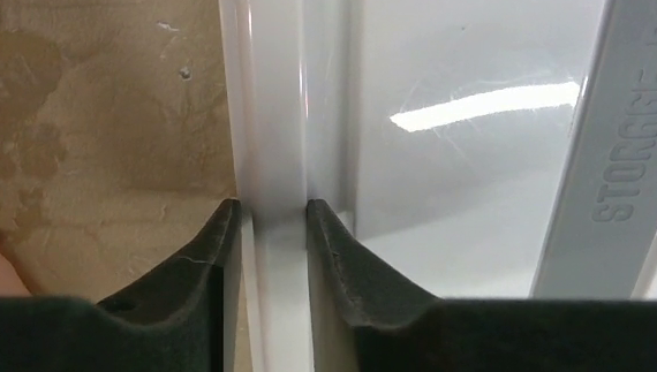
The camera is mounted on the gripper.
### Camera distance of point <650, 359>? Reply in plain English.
The depth is 1.4 inches.

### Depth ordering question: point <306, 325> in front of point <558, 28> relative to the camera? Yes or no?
no

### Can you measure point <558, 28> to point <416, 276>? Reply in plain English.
Close to 3.6 inches.

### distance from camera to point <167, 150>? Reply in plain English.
5.8 inches, roughly.

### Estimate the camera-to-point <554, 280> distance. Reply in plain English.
That's 7.4 inches.

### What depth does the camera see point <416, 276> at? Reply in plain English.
Somewhere near 7.2 inches.

